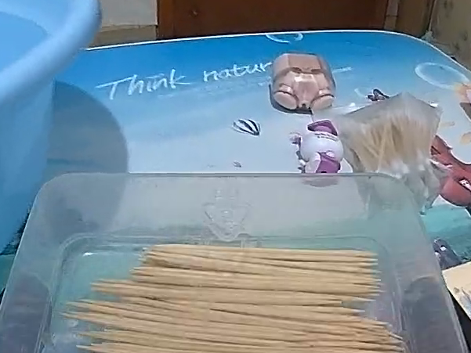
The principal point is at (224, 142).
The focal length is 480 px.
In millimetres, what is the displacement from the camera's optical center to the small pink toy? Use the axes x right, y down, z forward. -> (49, 2, 246)
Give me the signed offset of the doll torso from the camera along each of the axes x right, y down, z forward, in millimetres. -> (48, -43, 298)
